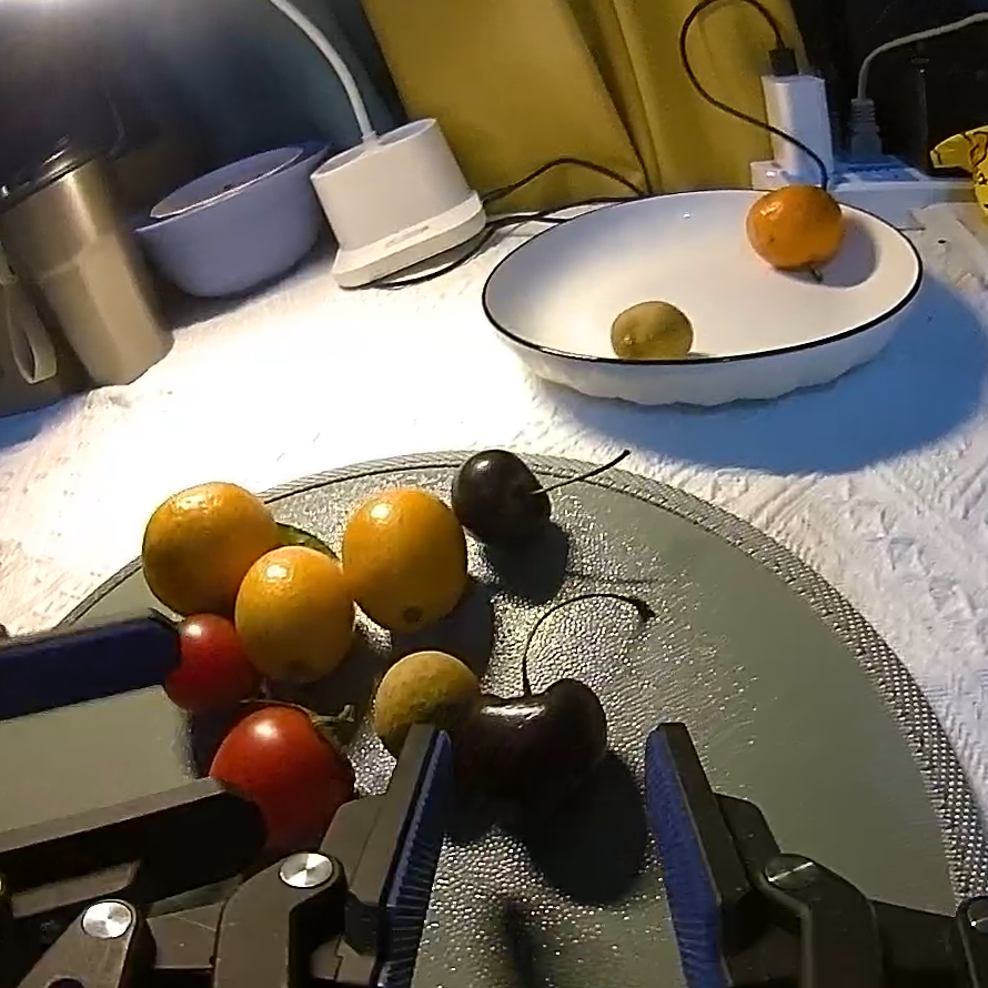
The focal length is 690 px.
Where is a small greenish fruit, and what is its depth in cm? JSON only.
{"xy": [652, 328], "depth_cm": 21.7}
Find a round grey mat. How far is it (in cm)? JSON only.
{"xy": [778, 637], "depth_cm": 15.3}
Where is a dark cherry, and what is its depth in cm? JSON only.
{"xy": [532, 739], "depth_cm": 12.5}
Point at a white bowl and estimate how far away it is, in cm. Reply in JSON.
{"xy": [778, 358], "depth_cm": 18.6}
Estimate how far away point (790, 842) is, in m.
0.12
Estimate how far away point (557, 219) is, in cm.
37.3
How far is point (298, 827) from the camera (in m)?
0.13
